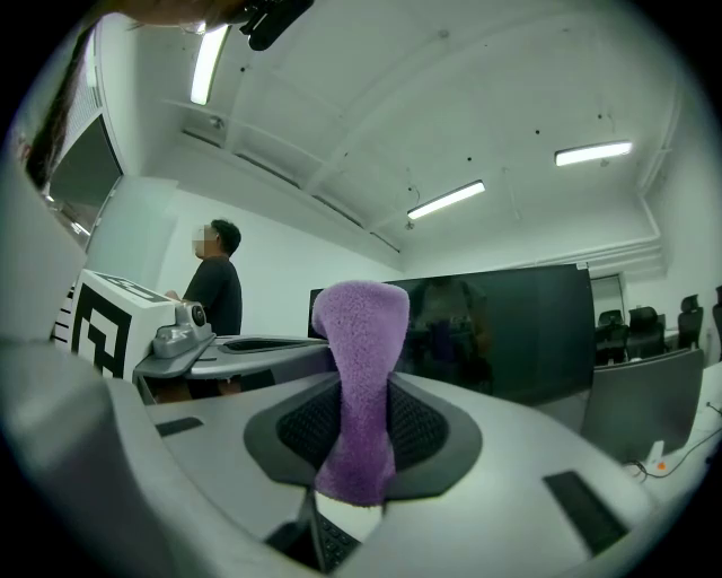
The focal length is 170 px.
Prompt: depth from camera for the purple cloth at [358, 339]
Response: About 98 mm.

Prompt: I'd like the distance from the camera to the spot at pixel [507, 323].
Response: About 219 mm.

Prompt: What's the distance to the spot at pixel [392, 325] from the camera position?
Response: About 105 mm.

